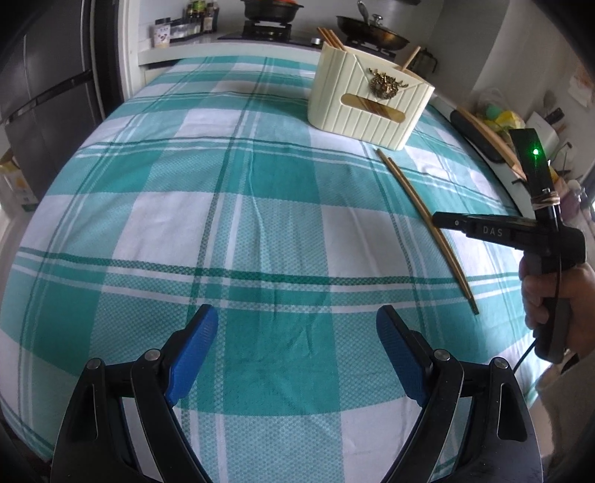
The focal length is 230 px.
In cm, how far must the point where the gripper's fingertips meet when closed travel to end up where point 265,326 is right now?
2.9

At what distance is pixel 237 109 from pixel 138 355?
335mm

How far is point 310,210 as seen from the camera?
0.680ft

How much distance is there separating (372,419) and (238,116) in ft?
1.22

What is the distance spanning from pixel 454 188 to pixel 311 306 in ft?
1.05

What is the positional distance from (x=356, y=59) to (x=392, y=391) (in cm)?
34.1

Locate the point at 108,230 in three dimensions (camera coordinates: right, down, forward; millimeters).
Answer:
(-165, -13, 153)

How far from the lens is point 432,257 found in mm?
208

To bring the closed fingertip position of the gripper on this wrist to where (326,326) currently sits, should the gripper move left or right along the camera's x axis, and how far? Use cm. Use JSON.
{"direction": "right", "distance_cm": 2.2}

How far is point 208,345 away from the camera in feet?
0.32

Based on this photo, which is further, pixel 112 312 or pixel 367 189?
pixel 367 189

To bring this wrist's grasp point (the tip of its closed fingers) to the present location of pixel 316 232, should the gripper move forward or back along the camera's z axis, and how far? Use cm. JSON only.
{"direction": "forward", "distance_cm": 6.4}

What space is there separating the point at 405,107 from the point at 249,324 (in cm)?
32.2

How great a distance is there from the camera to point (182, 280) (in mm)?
148

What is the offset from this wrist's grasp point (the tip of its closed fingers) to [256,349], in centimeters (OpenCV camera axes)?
(-2.5, 3.0, 0.3)

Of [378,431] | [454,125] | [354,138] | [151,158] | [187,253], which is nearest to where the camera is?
[378,431]

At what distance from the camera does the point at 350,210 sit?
218 millimetres

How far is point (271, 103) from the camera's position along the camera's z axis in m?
0.33

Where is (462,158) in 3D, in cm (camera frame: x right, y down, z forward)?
(38.1, -20.0, 39.6)

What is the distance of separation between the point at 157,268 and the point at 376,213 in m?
0.20

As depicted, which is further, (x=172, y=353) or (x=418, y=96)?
(x=418, y=96)

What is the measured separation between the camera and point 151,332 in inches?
4.83

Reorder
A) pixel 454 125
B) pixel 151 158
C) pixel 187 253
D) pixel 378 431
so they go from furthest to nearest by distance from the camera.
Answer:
pixel 454 125, pixel 151 158, pixel 187 253, pixel 378 431

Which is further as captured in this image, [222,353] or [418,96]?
[418,96]

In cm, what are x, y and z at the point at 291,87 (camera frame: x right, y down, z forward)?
(-0.8, -32.4, 39.0)

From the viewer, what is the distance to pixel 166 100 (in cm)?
29.5

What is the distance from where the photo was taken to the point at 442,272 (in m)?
0.20
